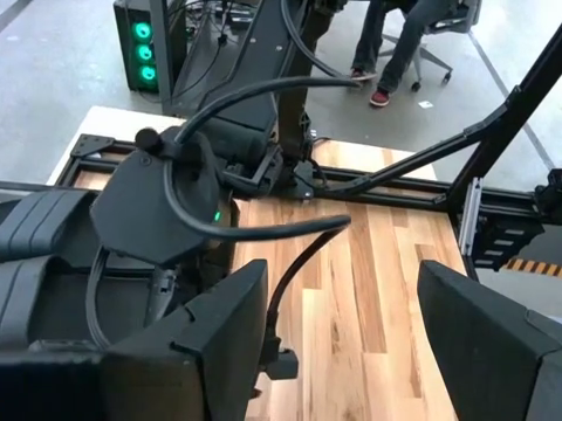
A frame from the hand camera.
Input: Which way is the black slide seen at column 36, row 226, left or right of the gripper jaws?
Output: left
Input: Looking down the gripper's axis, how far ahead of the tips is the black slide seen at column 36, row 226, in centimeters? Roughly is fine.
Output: 25
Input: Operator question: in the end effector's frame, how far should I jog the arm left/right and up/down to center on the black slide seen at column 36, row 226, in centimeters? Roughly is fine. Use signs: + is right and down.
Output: [-29, 9]
